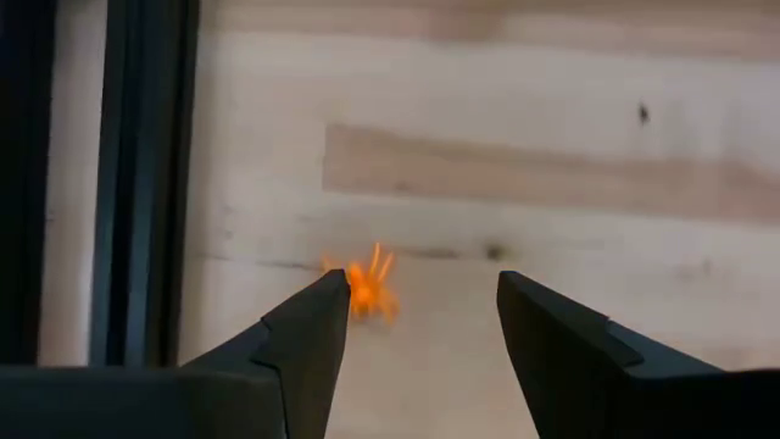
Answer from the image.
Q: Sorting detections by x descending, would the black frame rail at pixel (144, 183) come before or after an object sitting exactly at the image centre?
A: After.
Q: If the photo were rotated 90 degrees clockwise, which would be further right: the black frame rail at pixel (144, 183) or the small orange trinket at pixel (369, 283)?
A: The black frame rail.
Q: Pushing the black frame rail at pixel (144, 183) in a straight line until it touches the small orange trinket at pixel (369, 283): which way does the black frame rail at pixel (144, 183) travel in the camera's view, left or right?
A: Right.
